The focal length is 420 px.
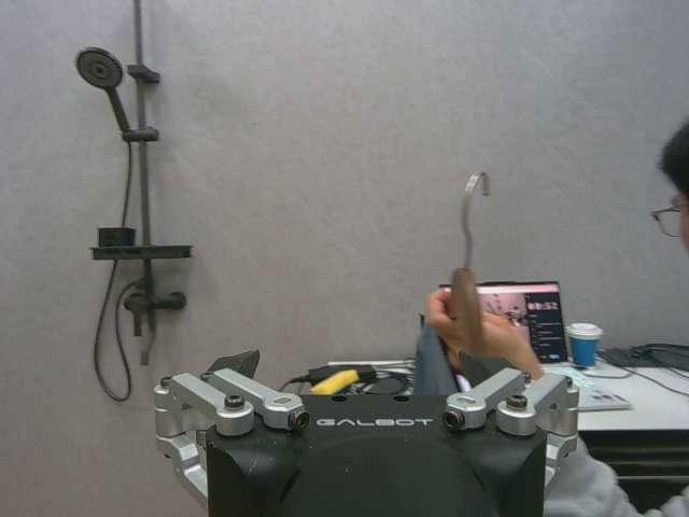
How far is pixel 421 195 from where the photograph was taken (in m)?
1.353

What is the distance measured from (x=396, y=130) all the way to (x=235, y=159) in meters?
0.527

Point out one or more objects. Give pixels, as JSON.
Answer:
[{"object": "wooden hanger", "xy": [465, 307]}]

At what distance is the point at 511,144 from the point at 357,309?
716mm

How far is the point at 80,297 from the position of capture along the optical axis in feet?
4.637

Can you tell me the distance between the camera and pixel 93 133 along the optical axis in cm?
138.2

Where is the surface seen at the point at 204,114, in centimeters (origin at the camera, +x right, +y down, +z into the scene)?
(-44.1, -47.6, 136.5)

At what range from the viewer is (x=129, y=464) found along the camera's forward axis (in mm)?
1441

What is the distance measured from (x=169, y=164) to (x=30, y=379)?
2.891ft

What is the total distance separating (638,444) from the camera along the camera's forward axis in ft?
2.787

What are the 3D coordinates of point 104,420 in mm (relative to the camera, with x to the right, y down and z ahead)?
(-804, 543, 1435)

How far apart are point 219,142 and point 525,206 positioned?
100.4 centimetres

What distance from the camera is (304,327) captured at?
139.4 cm

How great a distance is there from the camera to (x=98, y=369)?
1424mm

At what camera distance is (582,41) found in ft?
4.282
